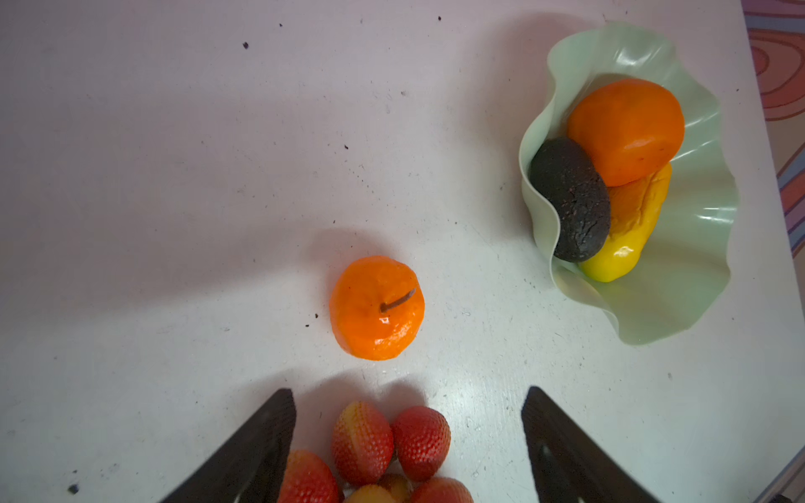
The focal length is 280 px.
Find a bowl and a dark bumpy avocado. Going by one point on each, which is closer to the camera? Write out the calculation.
Bowl: at (652, 302), depth ≈ 23.5 cm
Dark bumpy avocado: at (563, 175), depth ≈ 21.1 cm
Compare the depths: 21.1 < 23.5
Answer: dark bumpy avocado
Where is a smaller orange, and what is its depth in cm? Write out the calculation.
Location: (375, 301)
Opposite edges: (334, 290), (419, 327)
Apparent size = √((419 - 334)² + (327 - 290)²) = 93 px
True size ≈ 5.4 cm
Distance = focal length × true size / apparent size = 280 × 5.4 / 93 = 16.3 cm
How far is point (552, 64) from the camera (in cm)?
18.8
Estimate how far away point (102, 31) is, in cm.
15.6
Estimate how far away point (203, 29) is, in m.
0.172
